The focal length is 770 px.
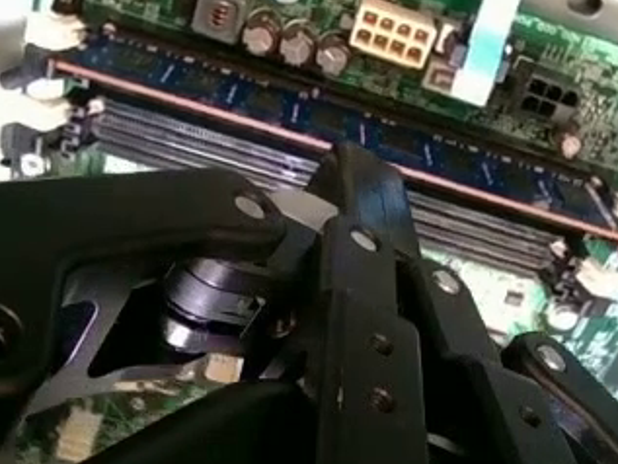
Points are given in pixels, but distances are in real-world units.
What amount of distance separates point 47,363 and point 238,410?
21 millimetres

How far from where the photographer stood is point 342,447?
0.073 m

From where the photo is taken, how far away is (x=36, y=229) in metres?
0.085

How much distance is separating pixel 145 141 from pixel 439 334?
0.116 m

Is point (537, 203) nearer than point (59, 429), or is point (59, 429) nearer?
point (537, 203)

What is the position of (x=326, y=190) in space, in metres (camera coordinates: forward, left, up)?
(0.150, -0.003, 0.008)

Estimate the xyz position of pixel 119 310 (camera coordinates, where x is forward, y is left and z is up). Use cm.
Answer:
(9.8, 2.4, -1.0)

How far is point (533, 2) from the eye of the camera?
191mm

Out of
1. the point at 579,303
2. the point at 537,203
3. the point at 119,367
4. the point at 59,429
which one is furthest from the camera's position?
the point at 59,429

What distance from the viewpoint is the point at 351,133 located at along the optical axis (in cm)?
17.4

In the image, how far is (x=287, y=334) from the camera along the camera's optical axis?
0.104 meters

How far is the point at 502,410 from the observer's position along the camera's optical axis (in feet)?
0.292

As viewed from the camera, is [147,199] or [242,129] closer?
[147,199]

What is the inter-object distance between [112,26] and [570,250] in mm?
131

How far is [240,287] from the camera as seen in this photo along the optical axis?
108 mm

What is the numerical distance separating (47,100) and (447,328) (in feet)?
0.396

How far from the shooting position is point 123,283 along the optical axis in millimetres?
95

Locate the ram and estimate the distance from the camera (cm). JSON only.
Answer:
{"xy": [332, 123], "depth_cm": 17.5}
